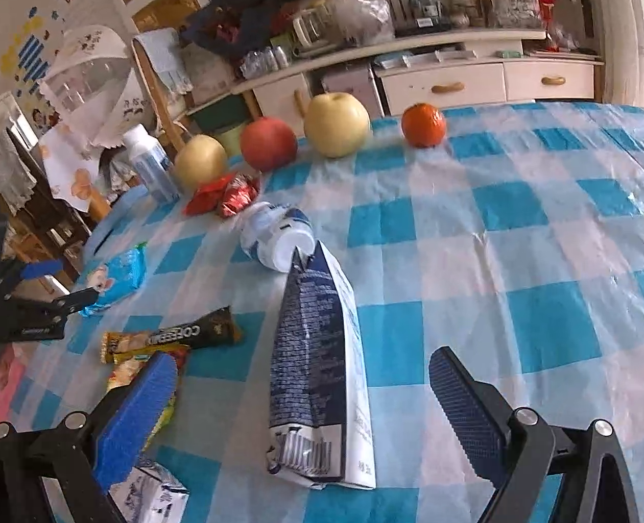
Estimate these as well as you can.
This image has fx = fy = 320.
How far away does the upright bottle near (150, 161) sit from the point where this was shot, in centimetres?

40 centimetres

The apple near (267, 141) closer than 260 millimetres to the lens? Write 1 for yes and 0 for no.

0

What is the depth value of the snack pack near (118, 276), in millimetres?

300 millimetres

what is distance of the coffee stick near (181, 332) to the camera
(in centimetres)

22 centimetres

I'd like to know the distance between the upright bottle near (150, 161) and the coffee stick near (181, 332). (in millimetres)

306 millimetres

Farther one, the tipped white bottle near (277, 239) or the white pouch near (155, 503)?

The tipped white bottle

